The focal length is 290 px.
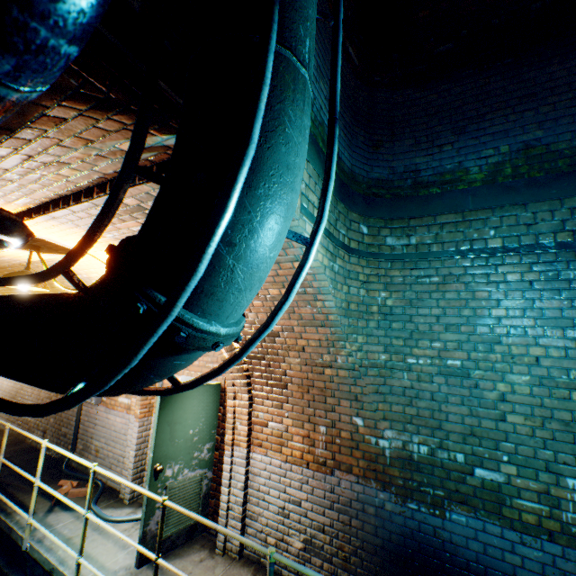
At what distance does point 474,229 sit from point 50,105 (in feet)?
12.1

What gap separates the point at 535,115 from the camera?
314 cm

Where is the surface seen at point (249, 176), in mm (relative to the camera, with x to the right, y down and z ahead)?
(-114, -332, 861)

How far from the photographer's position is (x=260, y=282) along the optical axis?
1.03m

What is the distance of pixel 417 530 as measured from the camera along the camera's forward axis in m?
2.99

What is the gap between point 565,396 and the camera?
8.65 ft

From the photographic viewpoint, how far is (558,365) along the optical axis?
2697mm

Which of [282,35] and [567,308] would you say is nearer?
[282,35]

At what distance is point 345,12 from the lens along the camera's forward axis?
137 inches

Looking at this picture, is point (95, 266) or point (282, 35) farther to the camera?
point (95, 266)

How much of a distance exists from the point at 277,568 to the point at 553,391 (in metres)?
3.75

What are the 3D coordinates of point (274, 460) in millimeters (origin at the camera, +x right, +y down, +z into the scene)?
(-187, 2305, 3852)

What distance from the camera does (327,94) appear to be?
302 centimetres

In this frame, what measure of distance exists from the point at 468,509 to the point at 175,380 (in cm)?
324

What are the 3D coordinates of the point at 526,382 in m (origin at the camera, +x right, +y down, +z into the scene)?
(2.30, 0.91, 2.79)

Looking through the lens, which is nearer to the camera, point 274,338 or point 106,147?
point 106,147

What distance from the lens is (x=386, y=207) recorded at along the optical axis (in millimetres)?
3666

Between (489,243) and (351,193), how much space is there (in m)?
1.61

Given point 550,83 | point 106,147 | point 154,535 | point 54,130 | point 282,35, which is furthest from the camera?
point 154,535

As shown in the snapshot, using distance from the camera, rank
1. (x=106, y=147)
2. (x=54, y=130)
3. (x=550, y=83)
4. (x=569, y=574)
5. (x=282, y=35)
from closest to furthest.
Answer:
1. (x=282, y=35)
2. (x=54, y=130)
3. (x=106, y=147)
4. (x=569, y=574)
5. (x=550, y=83)

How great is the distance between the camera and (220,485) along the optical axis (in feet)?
14.1

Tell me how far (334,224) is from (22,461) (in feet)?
26.1

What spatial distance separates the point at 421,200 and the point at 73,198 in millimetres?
3553
